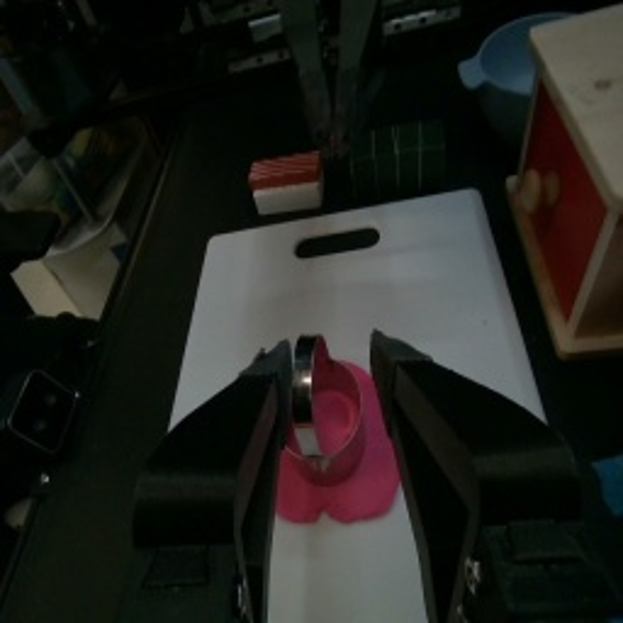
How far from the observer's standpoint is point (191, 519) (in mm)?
70

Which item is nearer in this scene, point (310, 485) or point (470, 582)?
point (470, 582)

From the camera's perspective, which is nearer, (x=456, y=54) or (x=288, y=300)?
(x=288, y=300)

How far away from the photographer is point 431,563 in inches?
3.92

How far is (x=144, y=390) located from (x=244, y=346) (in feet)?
0.301

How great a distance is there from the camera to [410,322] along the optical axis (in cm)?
29.4

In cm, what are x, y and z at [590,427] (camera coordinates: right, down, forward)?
(16.8, 5.1, 22.5)

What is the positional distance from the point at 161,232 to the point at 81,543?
0.849 ft

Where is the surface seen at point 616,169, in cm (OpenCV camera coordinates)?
(14.9, -5.2, 18.3)

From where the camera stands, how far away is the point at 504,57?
1.179 ft

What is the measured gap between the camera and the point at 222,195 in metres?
0.447

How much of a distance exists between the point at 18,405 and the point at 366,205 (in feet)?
1.067

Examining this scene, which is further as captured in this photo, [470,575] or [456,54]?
[456,54]

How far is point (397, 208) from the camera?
0.362 m

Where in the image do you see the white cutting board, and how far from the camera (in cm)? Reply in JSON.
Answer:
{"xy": [366, 281], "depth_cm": 32.6}

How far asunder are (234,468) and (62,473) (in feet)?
1.004

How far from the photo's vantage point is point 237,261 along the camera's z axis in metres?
0.381

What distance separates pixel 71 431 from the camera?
0.323 metres
